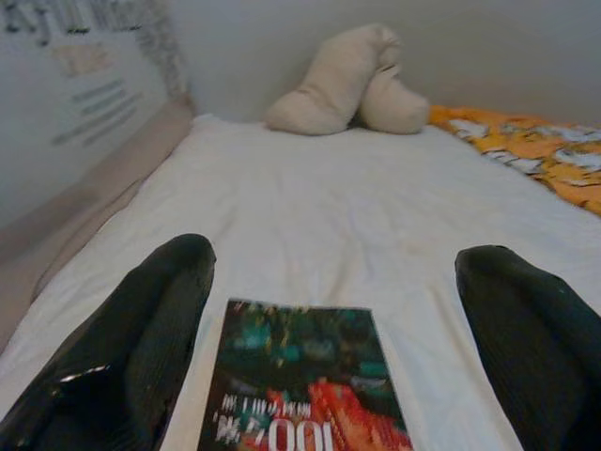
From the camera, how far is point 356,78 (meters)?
1.048 meters

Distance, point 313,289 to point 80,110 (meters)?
0.439 meters

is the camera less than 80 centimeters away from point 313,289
yes

